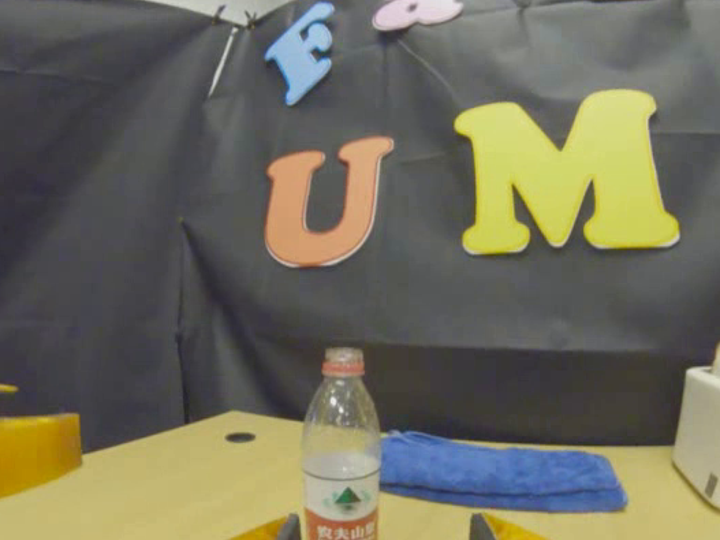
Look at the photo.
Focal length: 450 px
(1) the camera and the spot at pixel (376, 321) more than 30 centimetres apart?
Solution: Yes
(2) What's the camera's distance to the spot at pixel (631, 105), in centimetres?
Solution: Approx. 58.7 centimetres
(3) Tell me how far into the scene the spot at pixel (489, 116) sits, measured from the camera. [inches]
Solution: Approx. 29.1 inches
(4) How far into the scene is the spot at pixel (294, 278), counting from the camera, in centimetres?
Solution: Approx. 92.5 centimetres
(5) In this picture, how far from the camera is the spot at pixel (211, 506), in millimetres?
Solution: Approx. 434 millimetres
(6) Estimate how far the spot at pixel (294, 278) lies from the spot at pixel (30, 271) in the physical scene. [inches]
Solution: Approx. 26.3 inches
